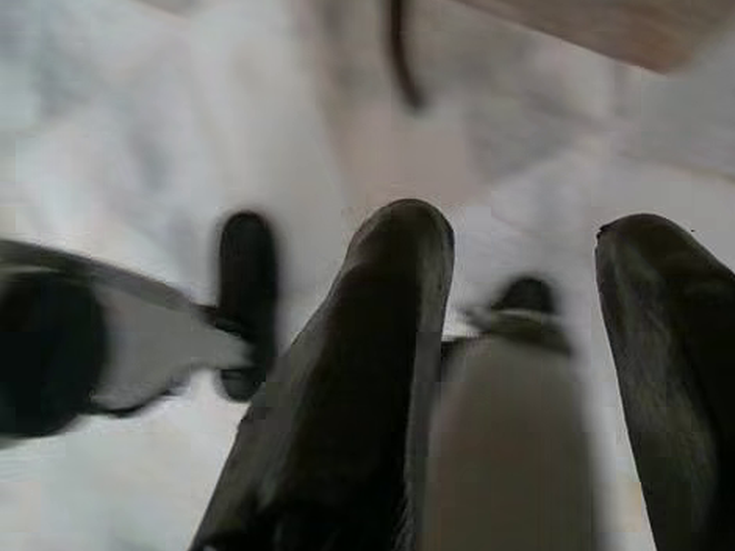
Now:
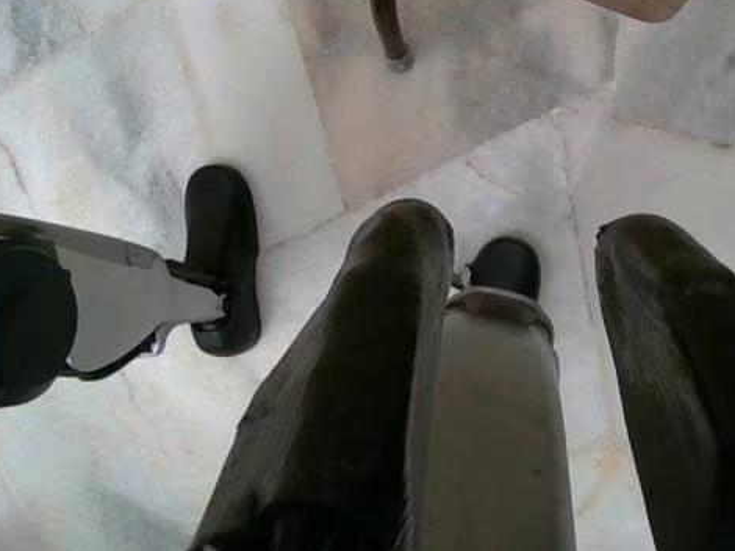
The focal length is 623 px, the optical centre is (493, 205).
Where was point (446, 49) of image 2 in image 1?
[462, 95]
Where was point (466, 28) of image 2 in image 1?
[479, 72]
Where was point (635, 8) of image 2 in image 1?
[643, 58]
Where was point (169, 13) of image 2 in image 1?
[190, 66]
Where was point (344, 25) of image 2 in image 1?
[359, 73]
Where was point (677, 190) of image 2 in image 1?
[694, 225]
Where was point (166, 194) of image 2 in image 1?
[189, 244]
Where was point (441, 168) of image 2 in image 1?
[458, 210]
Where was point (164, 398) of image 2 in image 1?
[189, 446]
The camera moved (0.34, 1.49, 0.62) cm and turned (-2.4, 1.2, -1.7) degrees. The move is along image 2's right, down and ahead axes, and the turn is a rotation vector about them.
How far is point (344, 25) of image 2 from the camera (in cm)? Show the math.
In image 1: (359, 73)
Lens distortion: small
Without the rotation = (359, 73) rotated by (2.4, -1.2, 1.7) degrees = (348, 41)
Shift in y = 41 − 25 = 16 px
Pixels from centre = 41 − 205 = -164 px
Depth = (focal length × move down − pixels from centre × move ahead) ÷ shift = (623 × 1.49 − (-164) × 0.62) ÷ 16 = (928.27 − (-101.68)) ÷ 16 = 1029.95 ÷ 16 = 64.4 cm
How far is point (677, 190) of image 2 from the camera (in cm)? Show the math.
In image 1: (694, 225)
Lens distortion: small
Without the rotation = (694, 225) rotated by (2.4, -1.2, 1.7) degrees = (679, 205)
Shift in y = 205 − 190 = 15 px
Pixels from centre = 205 − 205 = 0 px
Depth = (focal length × move down − pixels from centre × move ahead) ÷ shift = (623 × 1.49 − 0 × 0.62) ÷ 15 = (928.27 − 0) ÷ 15 = 928.27 ÷ 15 = 61.9 cm
